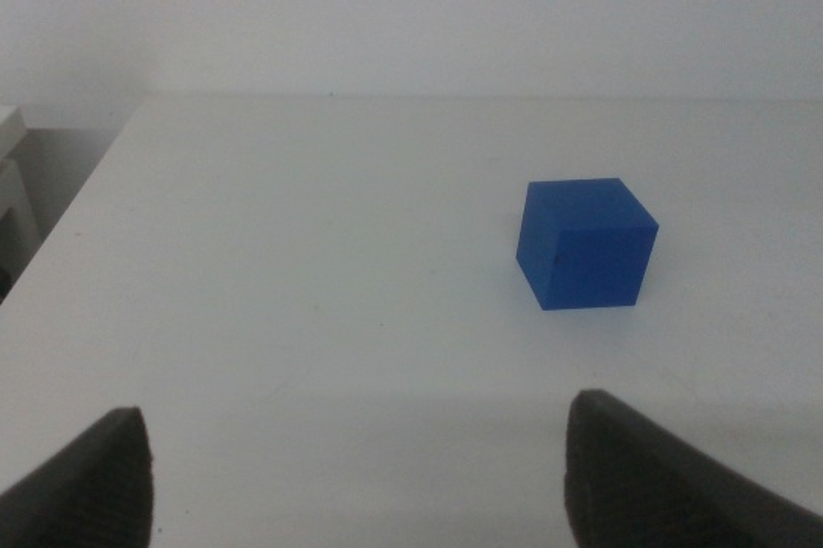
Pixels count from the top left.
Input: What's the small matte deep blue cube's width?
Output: 0.072 m
